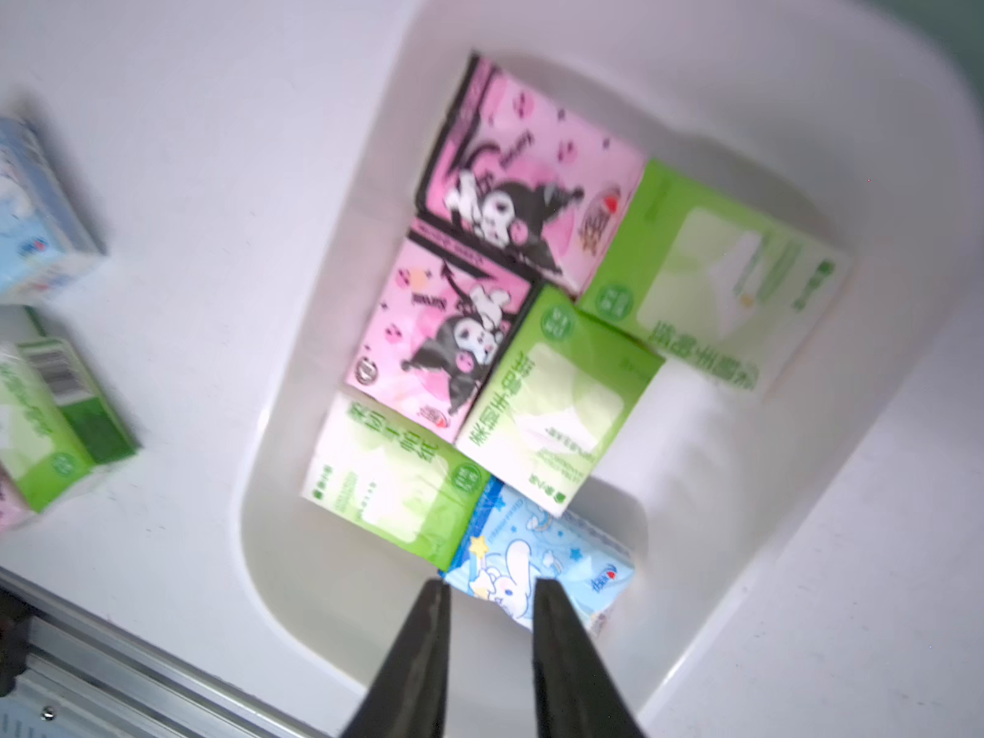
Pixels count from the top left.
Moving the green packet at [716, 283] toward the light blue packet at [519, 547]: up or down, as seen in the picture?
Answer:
down
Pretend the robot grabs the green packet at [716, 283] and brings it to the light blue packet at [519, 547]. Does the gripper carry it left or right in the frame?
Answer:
left
